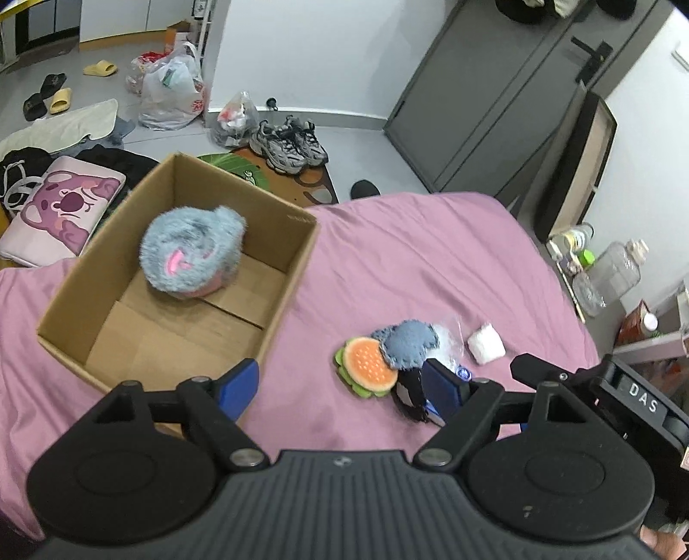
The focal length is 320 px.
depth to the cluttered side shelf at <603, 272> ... 0.543 meters
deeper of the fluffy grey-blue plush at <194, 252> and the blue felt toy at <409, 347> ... The blue felt toy
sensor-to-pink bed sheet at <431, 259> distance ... 0.410 meters
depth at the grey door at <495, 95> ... 0.944 meters
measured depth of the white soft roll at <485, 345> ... 0.349 meters
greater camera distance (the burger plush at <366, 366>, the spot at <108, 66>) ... The spot at <108, 66>
